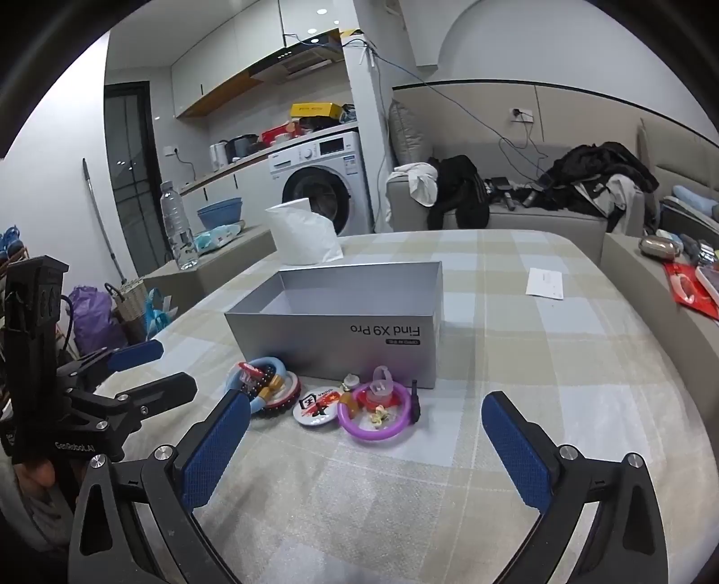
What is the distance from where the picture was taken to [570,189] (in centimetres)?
99.0

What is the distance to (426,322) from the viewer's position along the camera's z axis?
0.168m

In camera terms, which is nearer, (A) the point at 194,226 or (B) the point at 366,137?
(B) the point at 366,137

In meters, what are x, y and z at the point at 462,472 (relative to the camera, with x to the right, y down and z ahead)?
(0.054, 0.092, 0.133)

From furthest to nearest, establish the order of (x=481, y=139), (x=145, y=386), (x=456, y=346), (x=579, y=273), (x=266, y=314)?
1. (x=481, y=139)
2. (x=579, y=273)
3. (x=456, y=346)
4. (x=266, y=314)
5. (x=145, y=386)

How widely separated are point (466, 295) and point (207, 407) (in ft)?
0.973

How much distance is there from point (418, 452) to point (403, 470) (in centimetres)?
1.6

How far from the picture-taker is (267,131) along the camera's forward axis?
5.550ft

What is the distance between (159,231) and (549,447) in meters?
2.663

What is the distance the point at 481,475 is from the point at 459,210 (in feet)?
3.932

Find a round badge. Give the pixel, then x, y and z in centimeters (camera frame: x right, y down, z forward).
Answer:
[317, 404], at (-3.7, 6.7, 19.1)

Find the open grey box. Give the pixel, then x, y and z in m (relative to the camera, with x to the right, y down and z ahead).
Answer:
(332, 332), at (-0.025, 0.014, 0.195)

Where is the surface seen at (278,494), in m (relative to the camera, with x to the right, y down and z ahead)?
(-0.054, 0.110, 0.135)

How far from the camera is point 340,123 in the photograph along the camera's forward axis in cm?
134.6

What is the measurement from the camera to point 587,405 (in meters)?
0.143

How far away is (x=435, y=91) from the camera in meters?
1.376

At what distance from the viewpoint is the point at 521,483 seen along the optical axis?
0.065 m

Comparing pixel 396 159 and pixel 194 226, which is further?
pixel 194 226

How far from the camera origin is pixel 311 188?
1.522 m
